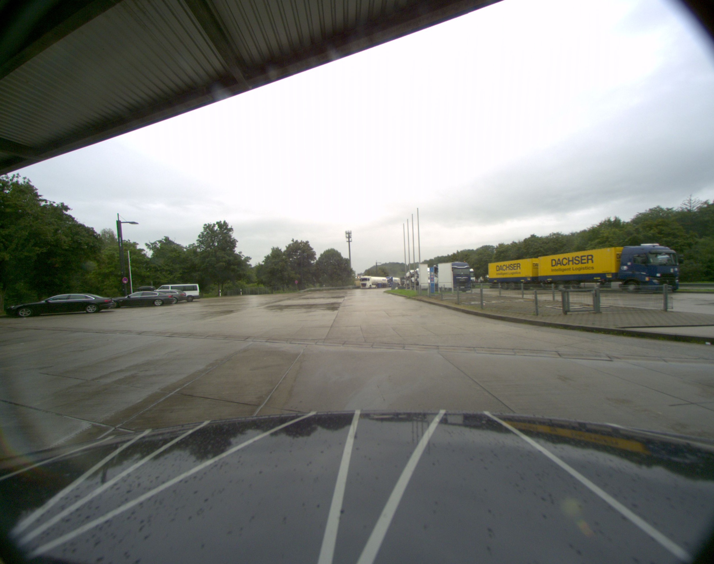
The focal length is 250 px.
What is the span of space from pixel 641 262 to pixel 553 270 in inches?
308

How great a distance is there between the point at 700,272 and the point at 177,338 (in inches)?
2036

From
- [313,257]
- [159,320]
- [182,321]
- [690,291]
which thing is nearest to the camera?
[182,321]

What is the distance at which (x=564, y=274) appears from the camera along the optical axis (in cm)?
2632

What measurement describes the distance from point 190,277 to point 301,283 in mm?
22961

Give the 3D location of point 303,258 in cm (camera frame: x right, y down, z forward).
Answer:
(-1294, -627, 5888)

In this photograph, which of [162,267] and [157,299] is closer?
[157,299]

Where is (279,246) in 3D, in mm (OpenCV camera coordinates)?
(-17640, -8636, 55955)

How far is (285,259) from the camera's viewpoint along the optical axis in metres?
54.9

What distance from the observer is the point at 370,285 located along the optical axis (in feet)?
228

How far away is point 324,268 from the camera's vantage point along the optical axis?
64.0 m

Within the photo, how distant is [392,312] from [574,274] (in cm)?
2312

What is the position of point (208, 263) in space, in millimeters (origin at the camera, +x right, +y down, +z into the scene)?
(-23992, -3365, 40032)

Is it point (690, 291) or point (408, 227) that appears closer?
point (690, 291)

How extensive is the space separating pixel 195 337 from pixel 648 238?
5255cm

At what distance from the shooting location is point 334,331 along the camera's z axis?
28.1 feet

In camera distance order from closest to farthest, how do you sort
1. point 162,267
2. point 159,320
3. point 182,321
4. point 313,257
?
point 182,321 → point 159,320 → point 162,267 → point 313,257

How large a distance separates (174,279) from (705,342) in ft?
157

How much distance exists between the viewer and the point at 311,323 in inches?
406

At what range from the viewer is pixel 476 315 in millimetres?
10682

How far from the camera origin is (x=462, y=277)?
2988cm

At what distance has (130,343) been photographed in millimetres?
7836

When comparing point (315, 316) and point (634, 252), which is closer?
point (315, 316)
